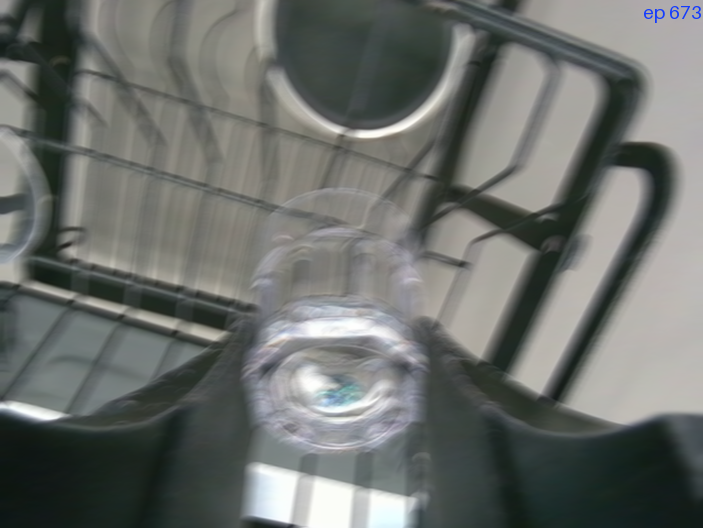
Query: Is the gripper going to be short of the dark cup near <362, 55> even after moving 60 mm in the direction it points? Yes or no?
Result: Yes
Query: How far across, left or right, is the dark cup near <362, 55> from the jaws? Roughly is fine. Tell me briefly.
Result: It comes to 10 mm to the right.
